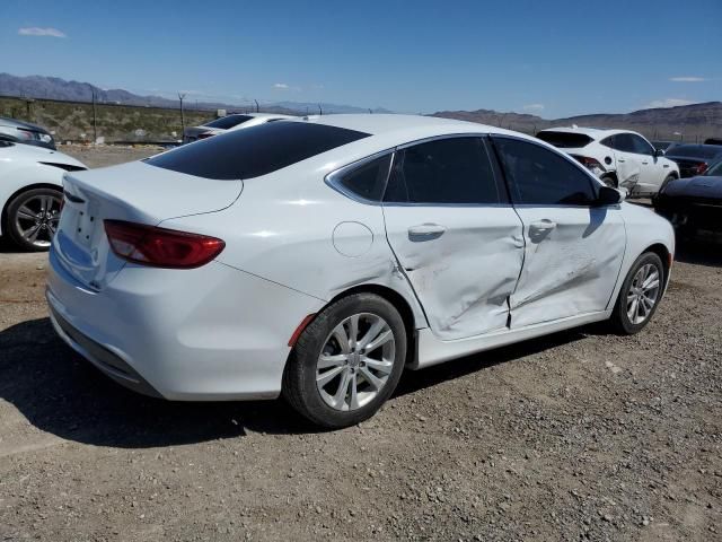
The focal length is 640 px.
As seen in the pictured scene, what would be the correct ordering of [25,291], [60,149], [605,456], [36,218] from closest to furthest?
[605,456] → [25,291] → [36,218] → [60,149]

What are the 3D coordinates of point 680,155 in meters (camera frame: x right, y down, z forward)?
(8.57, -3.10, 17.28)

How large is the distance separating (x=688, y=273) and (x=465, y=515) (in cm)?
597

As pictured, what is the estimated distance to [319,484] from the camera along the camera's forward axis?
2.93 meters

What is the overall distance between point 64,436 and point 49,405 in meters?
0.35

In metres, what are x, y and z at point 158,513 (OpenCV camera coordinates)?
(-0.83, 1.00, 2.65)

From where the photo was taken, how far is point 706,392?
4.22 m

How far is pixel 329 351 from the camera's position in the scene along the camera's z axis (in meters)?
3.26

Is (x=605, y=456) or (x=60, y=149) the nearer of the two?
(x=605, y=456)

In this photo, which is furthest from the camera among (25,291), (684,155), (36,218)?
(684,155)

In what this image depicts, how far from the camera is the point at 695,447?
11.4 feet

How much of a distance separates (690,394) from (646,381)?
277 millimetres

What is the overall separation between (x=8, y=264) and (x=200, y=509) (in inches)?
175

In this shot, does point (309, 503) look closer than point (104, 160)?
Yes

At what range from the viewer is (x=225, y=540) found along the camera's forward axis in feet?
8.25

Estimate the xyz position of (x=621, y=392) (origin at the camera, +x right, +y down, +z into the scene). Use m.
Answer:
(1.67, 0.78, 4.14)

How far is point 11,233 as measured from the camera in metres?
6.40

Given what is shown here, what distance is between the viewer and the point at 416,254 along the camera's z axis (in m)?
3.40

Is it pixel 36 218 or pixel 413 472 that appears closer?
pixel 413 472

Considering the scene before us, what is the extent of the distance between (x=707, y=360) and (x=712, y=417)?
103 centimetres

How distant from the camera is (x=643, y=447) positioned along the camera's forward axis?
11.3 ft

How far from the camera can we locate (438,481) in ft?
9.89

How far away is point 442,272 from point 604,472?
1.29 metres
